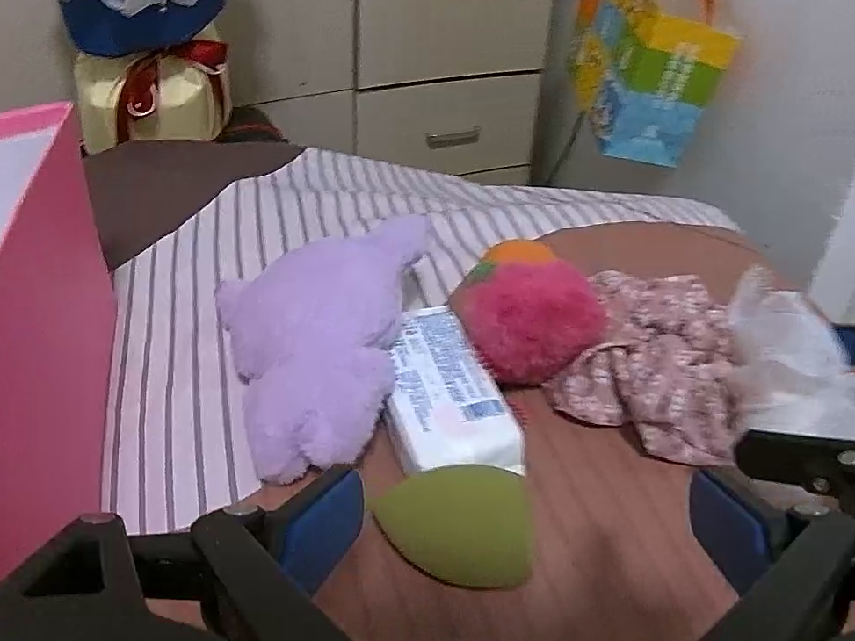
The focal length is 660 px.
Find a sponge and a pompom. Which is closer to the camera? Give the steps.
Sponge: pixel (457, 528), depth ≈ 18.9 cm
Pompom: pixel (535, 326), depth ≈ 24.6 cm
Comparison: 18.9 < 24.6
Closer: sponge
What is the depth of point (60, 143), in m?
0.196
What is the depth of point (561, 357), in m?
0.257
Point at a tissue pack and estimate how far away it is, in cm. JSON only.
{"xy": [447, 385], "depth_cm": 24.6}
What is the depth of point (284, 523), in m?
0.101
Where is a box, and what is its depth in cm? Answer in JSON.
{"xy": [21, 342], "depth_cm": 14.5}
